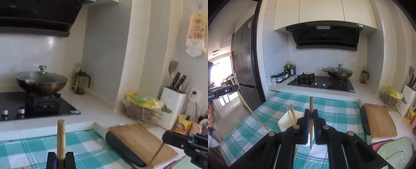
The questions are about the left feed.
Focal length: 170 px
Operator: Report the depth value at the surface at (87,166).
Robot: approximately 0.586 m
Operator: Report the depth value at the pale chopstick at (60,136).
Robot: approximately 0.123 m
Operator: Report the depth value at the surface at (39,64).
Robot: approximately 1.170 m
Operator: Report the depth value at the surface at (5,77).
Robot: approximately 1.024 m
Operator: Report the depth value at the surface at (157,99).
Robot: approximately 0.986 m
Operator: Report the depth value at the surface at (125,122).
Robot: approximately 0.937 m
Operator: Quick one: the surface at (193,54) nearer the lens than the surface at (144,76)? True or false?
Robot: true
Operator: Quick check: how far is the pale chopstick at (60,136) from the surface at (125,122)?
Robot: approximately 0.848 m
